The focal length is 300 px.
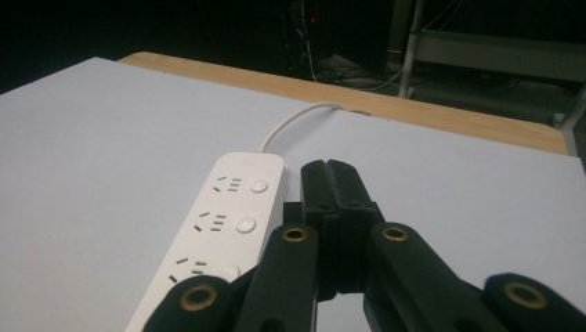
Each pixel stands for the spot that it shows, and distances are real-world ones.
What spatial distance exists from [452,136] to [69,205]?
423 mm

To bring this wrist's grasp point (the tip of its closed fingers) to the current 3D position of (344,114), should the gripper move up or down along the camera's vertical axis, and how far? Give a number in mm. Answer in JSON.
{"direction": "up", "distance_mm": 79}

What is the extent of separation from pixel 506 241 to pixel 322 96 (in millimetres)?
315

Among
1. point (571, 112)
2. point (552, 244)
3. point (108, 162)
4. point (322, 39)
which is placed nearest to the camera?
point (552, 244)

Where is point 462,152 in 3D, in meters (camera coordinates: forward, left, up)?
(0.330, -0.189, 0.016)

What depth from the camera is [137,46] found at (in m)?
1.233

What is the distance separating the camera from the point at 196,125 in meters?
0.398

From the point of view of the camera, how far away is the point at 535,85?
1763mm

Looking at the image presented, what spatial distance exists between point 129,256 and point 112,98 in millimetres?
321

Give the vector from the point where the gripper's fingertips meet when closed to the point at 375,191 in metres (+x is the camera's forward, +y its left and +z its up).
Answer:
(0.183, -0.073, -0.016)

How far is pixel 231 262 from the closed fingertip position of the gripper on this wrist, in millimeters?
122

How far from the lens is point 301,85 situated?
1.665 ft

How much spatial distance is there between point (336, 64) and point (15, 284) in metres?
2.119

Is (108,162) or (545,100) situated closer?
(108,162)

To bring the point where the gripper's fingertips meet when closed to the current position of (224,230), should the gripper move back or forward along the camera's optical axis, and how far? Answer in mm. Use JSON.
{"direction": "forward", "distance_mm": 116}

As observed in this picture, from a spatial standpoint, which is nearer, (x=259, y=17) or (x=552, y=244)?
(x=552, y=244)

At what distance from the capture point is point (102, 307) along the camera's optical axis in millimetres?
219

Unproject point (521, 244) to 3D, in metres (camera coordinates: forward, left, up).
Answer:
(0.245, -0.190, -0.063)

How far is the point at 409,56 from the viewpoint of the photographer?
5.025 ft

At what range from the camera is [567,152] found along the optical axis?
346 mm

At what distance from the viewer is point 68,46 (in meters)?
1.029

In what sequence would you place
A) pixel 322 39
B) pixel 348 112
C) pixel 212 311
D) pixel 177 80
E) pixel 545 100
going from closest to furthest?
pixel 212 311 < pixel 348 112 < pixel 177 80 < pixel 545 100 < pixel 322 39

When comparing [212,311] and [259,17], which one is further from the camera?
[259,17]

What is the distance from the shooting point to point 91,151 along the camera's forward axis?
36.5 cm

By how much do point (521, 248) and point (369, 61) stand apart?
1.831 meters

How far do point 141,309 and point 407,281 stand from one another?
18.4 centimetres

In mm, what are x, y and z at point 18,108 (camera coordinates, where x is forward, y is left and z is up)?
(458, 420, 90)
